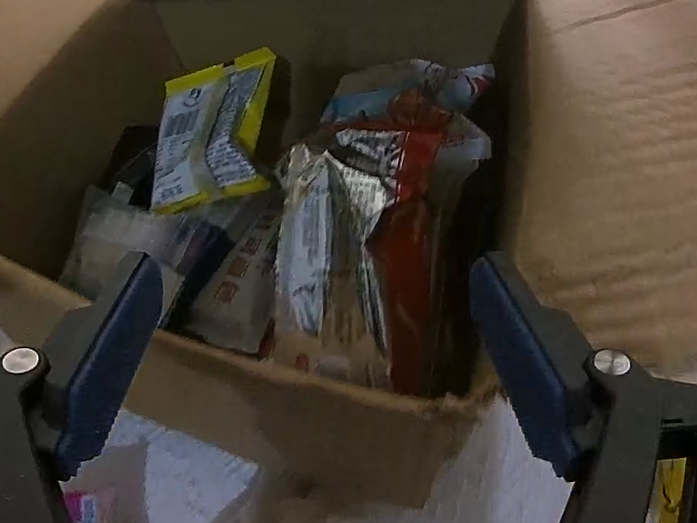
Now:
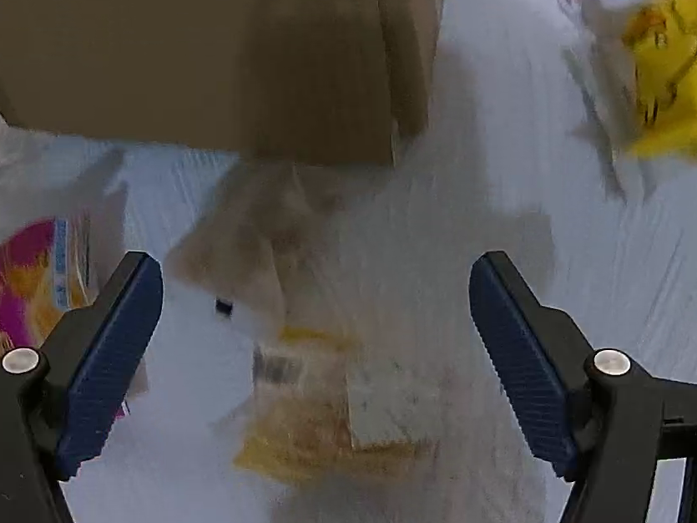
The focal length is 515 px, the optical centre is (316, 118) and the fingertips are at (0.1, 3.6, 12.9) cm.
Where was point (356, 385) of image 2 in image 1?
out of view
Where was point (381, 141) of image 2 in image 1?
[413, 481]
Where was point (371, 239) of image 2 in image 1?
out of view
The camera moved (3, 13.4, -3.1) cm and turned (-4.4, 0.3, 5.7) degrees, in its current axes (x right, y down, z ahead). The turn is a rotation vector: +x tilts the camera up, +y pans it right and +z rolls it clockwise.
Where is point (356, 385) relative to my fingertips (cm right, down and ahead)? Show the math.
In image 1: out of view, so can't triangulate
Depth ≈ 15.2 cm
Right of the camera ≈ 1.3 cm
Down from the camera ≈ 8.7 cm
From the fingertips = (right, down, depth) - fingertips = (1.3, 8.7, 15.2) - (0.1, 3.6, 12.9) = (1.2, 5.1, 2.3) cm
Between the fingers? no
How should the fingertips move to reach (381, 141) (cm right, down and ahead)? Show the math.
In image 1: (413, 481)
Lens distortion: too large to triangulate
Depth ≈ 21.5 cm
Right of the camera = (x - centre x) · depth / focal length = (381 - 316) · 21.5 / 515 = 2.7 cm
Down from the camera = (y - centre y) · depth / focal length = (141 - 118) · 21.5 / 515 = 1.0 cm
From the fingertips = (right, down, depth) - fingertips = (2.7, 1.0, 21.5) - (0.1, 3.6, 12.9) = (2.6, -2.6, 8.6) cm
Between the fingers? no
